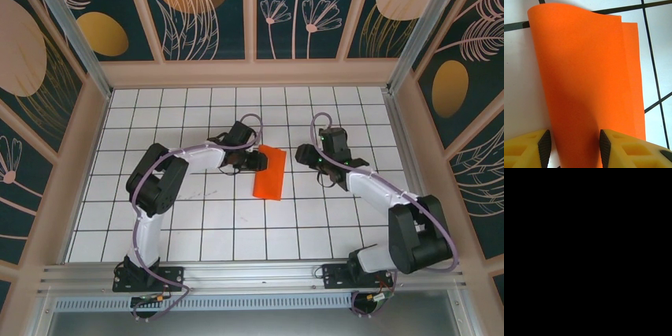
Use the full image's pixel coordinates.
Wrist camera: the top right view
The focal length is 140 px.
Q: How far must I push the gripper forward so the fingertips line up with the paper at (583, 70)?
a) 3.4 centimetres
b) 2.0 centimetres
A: b) 2.0 centimetres
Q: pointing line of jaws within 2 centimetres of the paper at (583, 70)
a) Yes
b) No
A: b) No
